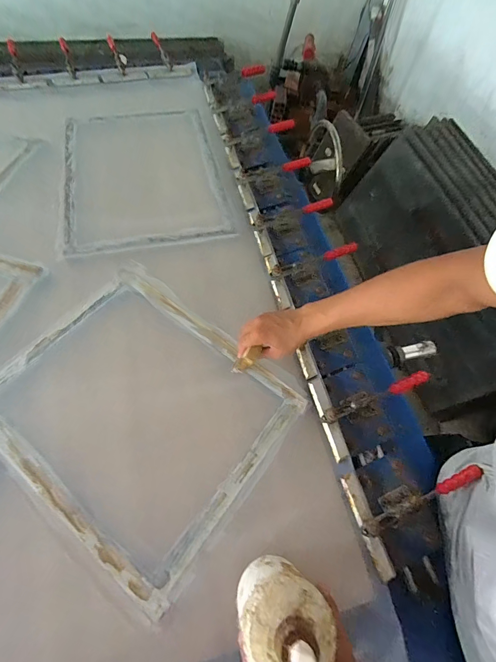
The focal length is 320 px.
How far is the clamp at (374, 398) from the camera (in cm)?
57.8
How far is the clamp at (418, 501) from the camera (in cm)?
50.5
